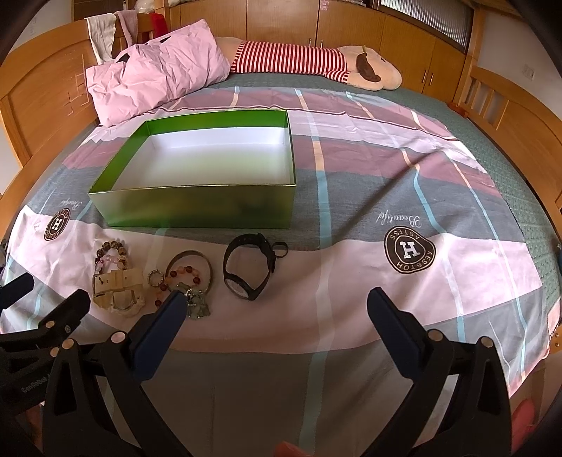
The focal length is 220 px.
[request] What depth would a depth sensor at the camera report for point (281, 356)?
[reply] 17.8cm
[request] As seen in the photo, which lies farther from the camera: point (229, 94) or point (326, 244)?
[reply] point (229, 94)
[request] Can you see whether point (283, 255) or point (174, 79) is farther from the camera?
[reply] point (174, 79)
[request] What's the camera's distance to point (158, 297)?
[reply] 20.4cm
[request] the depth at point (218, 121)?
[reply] 34.2cm
